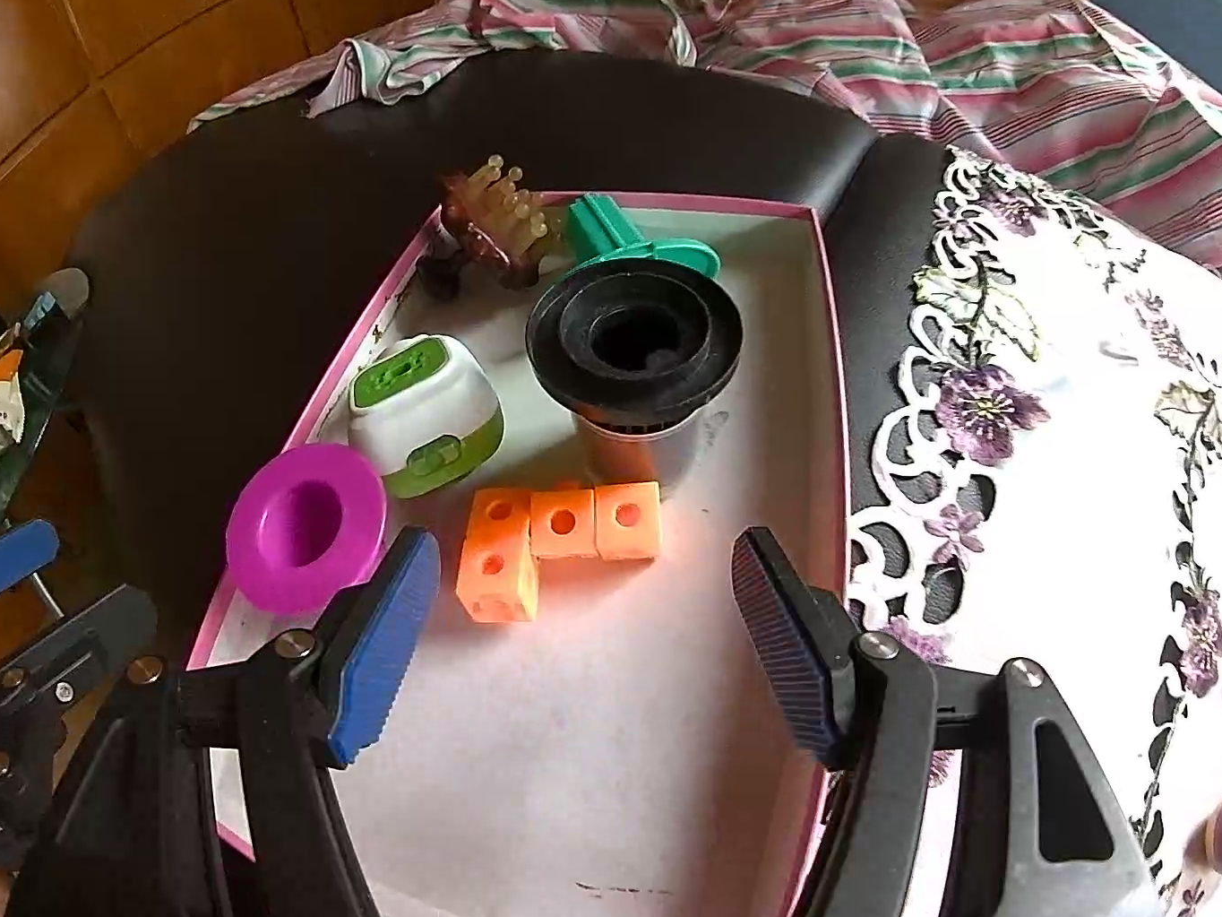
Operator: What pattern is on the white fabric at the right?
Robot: It has purple flowers and leaves with a looping cut-out edge.
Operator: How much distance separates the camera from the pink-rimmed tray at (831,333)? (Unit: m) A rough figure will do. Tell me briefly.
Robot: Looks like 0.18 m.
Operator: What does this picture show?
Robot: A gripper with blue-padded jaws is held over a pink-rimmed white tray holding orange blocks, a green-and-white case, a purple round object, a black-rimmed container, a green plastic piece and a brownish clip-like item.
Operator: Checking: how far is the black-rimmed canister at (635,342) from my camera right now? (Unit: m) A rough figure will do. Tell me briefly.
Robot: It's 0.16 m away.
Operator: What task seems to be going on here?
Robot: The open gripper seems to be reaching into the tray to pick something up.
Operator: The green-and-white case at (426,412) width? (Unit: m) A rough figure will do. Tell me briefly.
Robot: About 0.05 m across.
